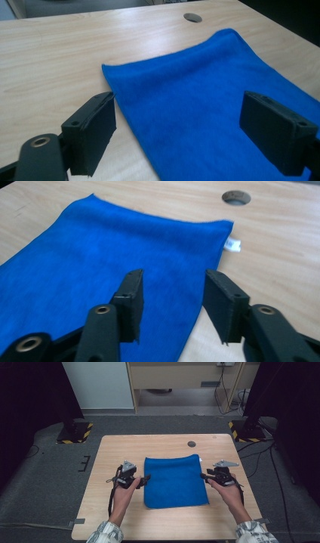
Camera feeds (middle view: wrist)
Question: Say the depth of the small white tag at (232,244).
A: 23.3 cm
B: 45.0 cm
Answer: A: 23.3 cm

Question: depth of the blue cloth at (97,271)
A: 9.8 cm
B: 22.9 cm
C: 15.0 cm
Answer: B: 22.9 cm

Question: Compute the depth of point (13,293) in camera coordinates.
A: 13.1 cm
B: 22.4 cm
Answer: B: 22.4 cm

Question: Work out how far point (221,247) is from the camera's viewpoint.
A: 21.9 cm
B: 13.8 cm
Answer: A: 21.9 cm

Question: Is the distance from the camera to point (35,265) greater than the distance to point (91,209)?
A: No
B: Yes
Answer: A: No

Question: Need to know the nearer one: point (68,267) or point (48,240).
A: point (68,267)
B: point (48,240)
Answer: A: point (68,267)

